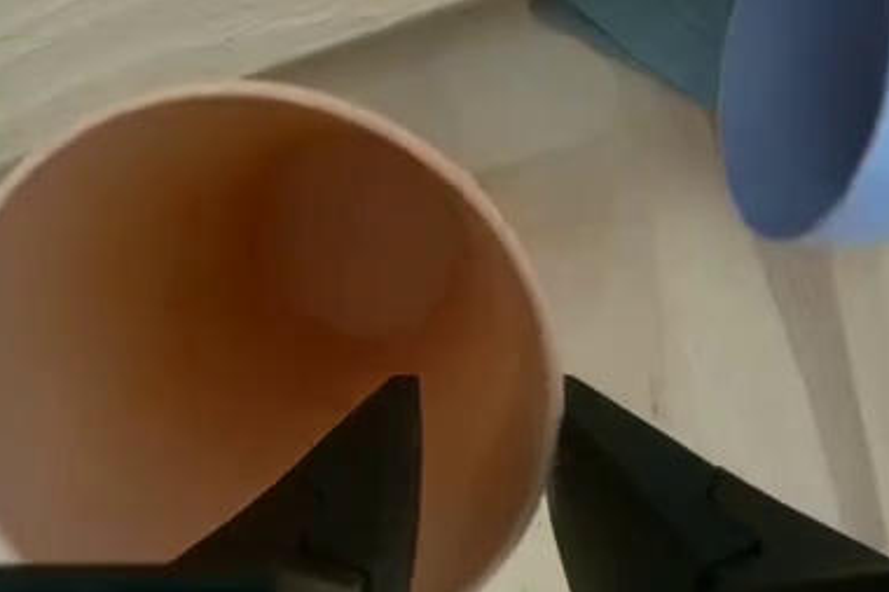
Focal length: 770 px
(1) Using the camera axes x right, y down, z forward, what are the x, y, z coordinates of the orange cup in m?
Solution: (-0.046, 0.026, 0.122)
